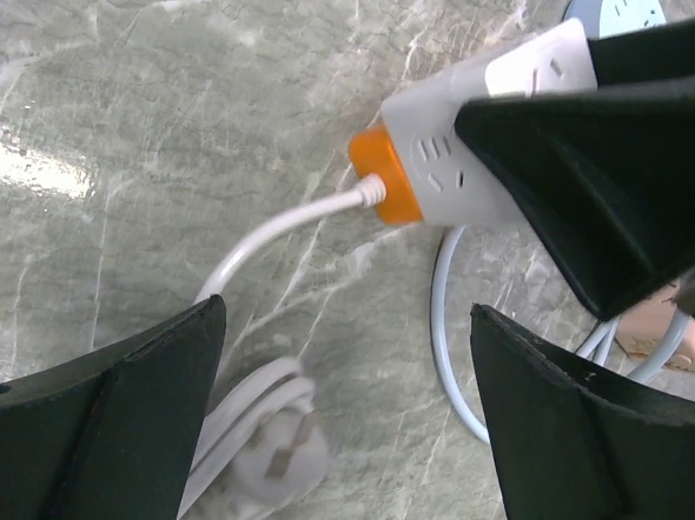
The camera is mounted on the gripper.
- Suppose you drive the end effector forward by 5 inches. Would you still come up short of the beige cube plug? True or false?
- False.
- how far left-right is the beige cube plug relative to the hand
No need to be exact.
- Right: 8 inches.
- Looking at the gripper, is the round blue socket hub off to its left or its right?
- Right.
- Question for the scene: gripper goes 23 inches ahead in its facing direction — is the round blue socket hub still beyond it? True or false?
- False.
